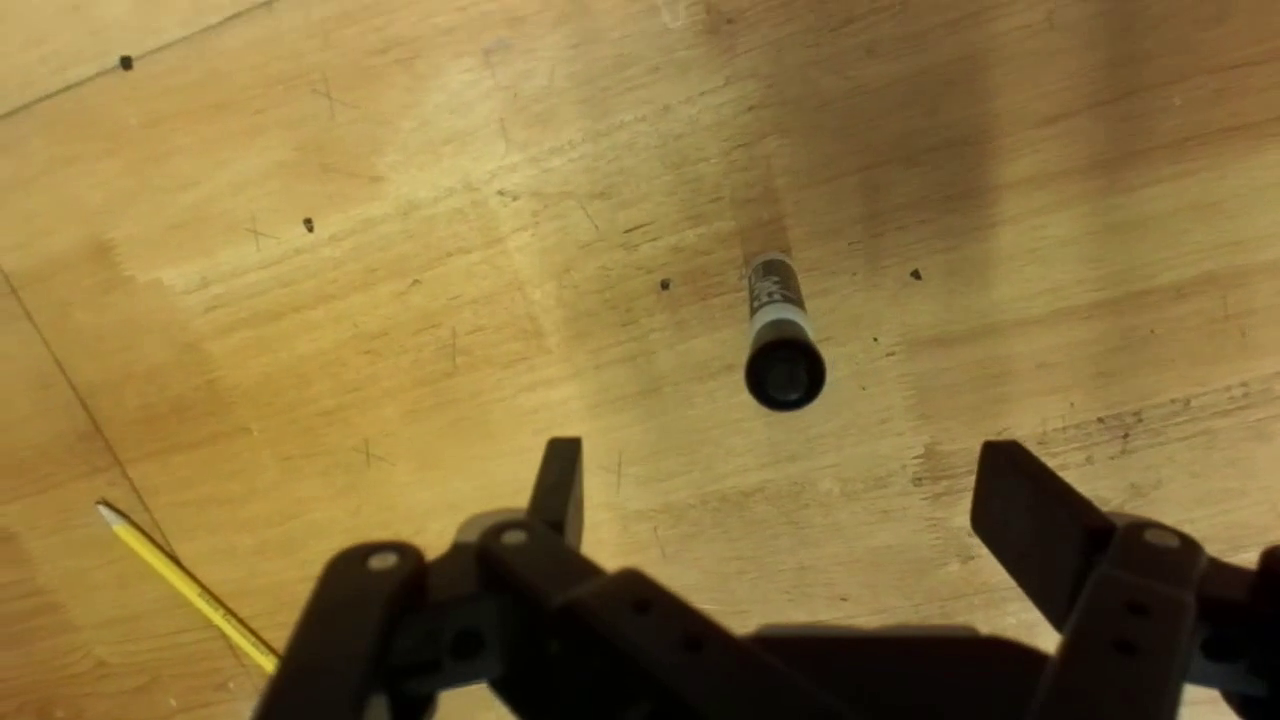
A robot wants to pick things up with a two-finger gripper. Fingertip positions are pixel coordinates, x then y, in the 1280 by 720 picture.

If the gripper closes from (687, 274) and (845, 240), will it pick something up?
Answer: No

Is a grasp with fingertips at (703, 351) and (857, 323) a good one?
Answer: Yes

